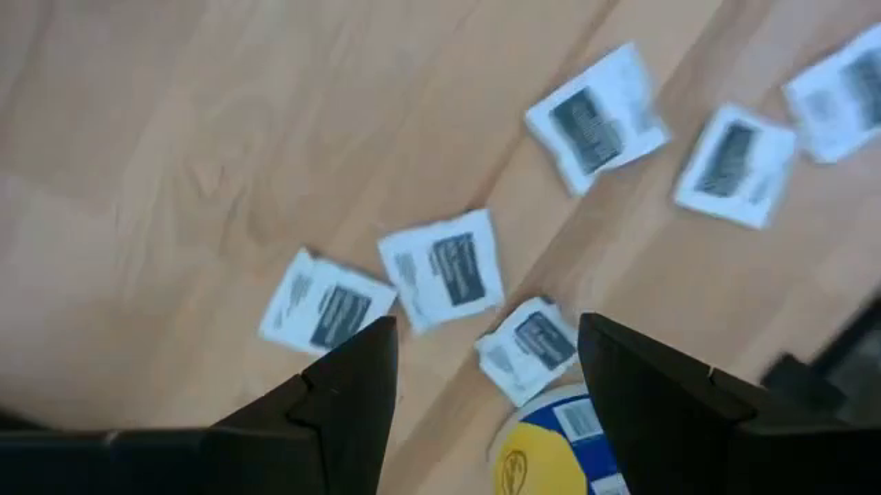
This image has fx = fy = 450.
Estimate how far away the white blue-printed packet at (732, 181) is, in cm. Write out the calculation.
Real size ≈ 5.0 cm
Edge pixels: (718, 216), (760, 118)
Size in the image = √((760 - 718)² + (216 - 118)²) = 107 px
Distance = focal length · real size / size in the image = 450 · 5.0 / 107 = 21.0 cm
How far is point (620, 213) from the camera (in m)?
0.223
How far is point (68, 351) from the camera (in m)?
0.218
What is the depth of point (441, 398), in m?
0.245
